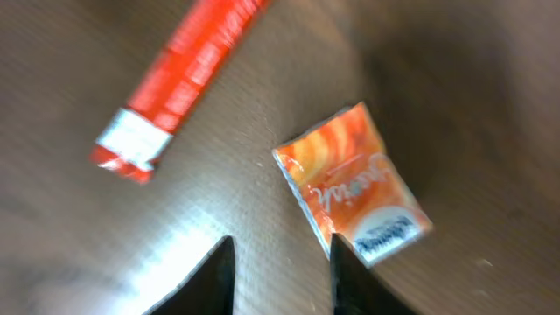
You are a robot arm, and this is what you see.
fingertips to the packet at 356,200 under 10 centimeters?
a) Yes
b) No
a
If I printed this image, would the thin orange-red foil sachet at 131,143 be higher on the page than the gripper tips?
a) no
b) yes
b
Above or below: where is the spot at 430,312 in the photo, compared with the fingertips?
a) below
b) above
a
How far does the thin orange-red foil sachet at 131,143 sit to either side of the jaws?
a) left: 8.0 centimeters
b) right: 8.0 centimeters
a
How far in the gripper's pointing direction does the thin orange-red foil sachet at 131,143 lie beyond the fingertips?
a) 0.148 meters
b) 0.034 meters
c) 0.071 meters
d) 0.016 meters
c
